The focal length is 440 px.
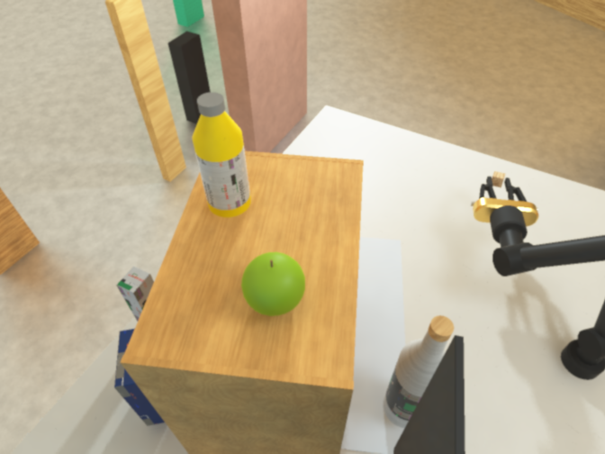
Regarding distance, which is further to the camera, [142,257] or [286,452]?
[142,257]

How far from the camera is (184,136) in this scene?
2.354 m

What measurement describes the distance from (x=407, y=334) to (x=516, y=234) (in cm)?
28.8

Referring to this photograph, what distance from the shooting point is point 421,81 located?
2.705 meters

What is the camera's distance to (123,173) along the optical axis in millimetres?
2162

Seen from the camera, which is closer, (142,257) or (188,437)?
(188,437)

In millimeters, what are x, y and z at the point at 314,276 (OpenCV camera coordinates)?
(15, 61, 535)

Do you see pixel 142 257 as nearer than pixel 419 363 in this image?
No

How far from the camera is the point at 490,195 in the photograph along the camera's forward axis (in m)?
0.956

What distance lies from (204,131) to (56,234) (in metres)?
1.696

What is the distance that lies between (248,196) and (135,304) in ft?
1.161

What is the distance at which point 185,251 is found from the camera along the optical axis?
0.562 m

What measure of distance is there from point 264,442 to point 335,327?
257 mm

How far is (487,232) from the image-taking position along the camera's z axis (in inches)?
42.27

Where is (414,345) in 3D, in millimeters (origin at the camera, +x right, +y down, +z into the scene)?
(164, 173, 640)

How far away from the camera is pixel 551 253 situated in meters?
0.742

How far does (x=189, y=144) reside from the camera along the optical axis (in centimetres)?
230.8

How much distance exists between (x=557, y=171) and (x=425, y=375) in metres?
1.933

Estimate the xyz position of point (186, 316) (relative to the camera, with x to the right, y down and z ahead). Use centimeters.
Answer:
(-13.2, 10.2, 50.0)

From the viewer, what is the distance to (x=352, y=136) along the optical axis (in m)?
1.330

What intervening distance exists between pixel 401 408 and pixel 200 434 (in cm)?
32.2
